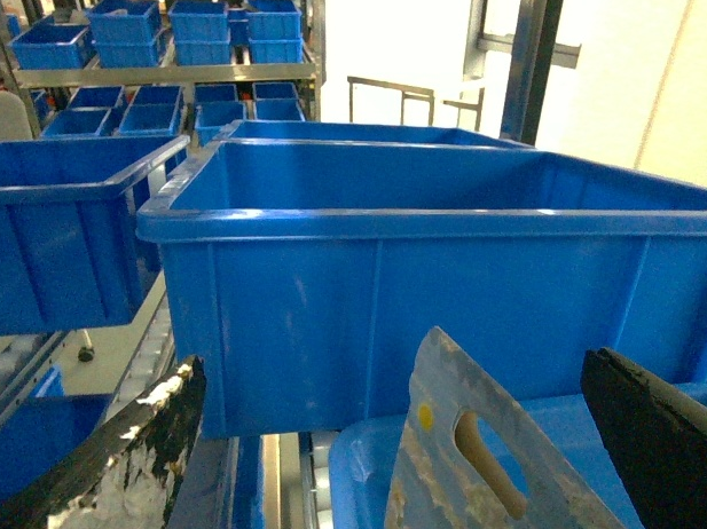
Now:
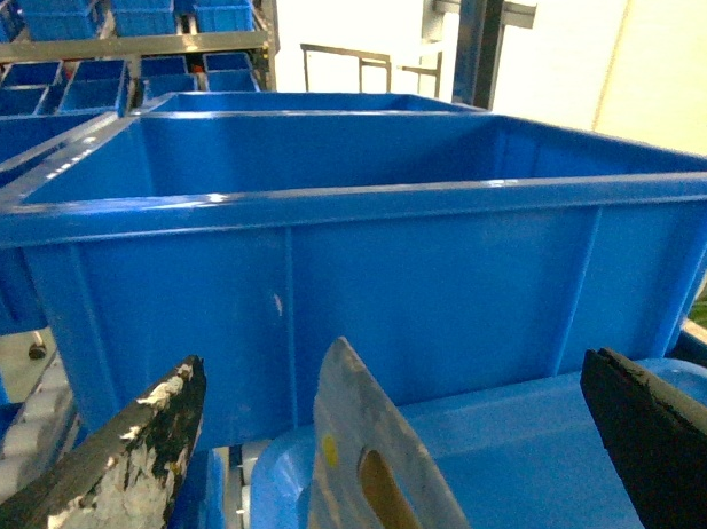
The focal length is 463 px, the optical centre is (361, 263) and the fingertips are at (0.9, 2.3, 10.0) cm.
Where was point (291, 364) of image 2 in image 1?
[369, 361]
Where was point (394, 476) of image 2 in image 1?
[487, 431]
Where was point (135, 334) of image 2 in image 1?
[247, 323]
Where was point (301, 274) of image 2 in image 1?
[384, 281]
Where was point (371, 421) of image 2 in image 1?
[468, 388]
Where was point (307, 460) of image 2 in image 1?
[376, 448]
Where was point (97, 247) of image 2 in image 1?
[226, 247]
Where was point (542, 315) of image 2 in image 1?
[591, 335]
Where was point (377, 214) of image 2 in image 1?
[450, 233]
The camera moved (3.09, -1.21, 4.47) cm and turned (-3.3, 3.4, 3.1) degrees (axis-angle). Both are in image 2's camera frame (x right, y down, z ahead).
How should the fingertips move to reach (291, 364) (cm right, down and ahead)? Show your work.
Match in image 1: (369, 361)
Lens distortion: small
With the camera's turn undone = (369, 361) rotated by (3.3, -3.4, -3.1) degrees = (346, 334)
Shift in x = 346 - 291 = 55 px
Pixels from centre = 346 - 361 = -15 px
Depth = (focal length * move right - pixels from centre * move ahead) / shift = (463 * 3.09 - (-15) * 4.47) / 55 = (1430.67 - (-67.05)) / 55 = 1497.72 / 55 = 27.2 cm
Right of the camera = (x - centre x) * depth / focal length = (291 - 361) * 27.2 / 463 = -4.1 cm
Down from the camera = (y - centre y) * depth / focal length = (364 - 263) * 27.2 / 463 = 5.9 cm
From the fingertips = (right, down, depth) - fingertips = (-4.1, 5.9, 27.2) - (0.9, 2.3, 10.0) = (-5.0, 3.6, 17.2) cm
Would closing now pinch that exact spot? no
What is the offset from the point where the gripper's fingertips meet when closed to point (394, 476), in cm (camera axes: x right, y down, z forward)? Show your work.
Match in image 1: (487, 431)
Lens distortion: small
With the camera's turn undone = (487, 431) rotated by (3.3, -3.4, -3.1) degrees = (464, 393)
Shift in y = 393 - 476 = -83 px
Pixels from centre = 393 - 263 = 130 px
Depth = (focal length * move down - pixels from centre * move ahead) / shift = (463 * (-1.21) - 130 * 4.47) / (-83) = (-560.23 - 581.1) / (-83) = -1141.33 / (-83) = 13.8 cm
Right of the camera = (x - centre x) * depth / focal length = (394 - 361) * 13.8 / 463 = 1.0 cm
Down from the camera = (y - centre y) * depth / focal length = (476 - 263) * 13.8 / 463 = 6.3 cm
From the fingertips = (right, down, depth) - fingertips = (1.0, 6.3, 13.8) - (0.9, 2.3, 10.0) = (0.1, 4.0, 3.8) cm
Would closing now pinch that exact spot? no
